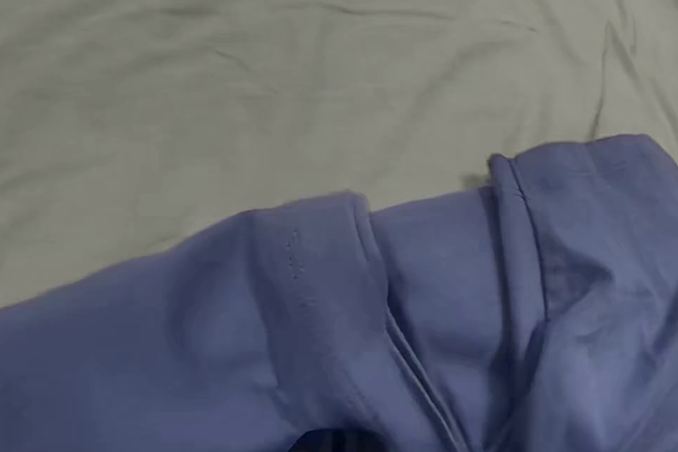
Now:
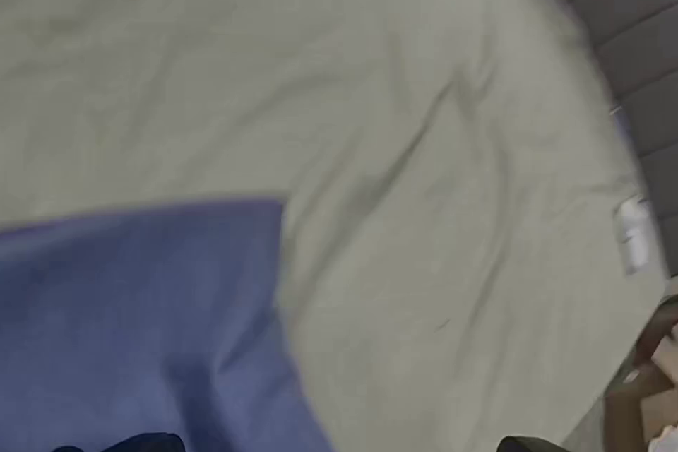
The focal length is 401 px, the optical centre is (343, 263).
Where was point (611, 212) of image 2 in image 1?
out of view
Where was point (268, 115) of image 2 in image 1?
[452, 87]
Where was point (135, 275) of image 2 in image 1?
[344, 292]
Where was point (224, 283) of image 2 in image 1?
[453, 291]
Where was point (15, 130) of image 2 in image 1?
[152, 129]
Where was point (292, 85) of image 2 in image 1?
[466, 52]
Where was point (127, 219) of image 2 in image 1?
[322, 222]
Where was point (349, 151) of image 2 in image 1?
[543, 121]
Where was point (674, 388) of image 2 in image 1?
out of view
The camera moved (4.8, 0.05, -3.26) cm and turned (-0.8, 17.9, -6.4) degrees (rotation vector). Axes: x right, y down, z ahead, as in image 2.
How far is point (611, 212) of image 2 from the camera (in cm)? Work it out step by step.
In image 1: out of view, so can't triangulate
Estimated depth ≈ 56.4 cm
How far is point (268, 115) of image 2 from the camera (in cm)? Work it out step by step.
In image 1: (452, 87)
Lens distortion: too large to triangulate
Estimated depth ≈ 21.6 cm
